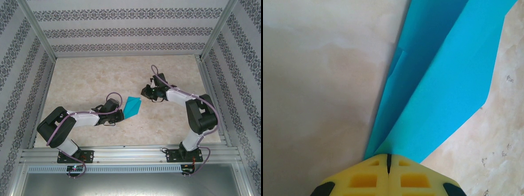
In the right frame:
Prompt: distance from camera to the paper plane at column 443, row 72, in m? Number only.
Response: 0.098

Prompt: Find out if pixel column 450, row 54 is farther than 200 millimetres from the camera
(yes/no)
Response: No.

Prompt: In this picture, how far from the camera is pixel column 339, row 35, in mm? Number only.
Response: 73

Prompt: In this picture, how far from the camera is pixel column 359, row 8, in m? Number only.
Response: 0.076

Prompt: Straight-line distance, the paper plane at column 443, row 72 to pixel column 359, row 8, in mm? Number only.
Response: 54

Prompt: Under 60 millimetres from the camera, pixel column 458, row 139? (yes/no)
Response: No.

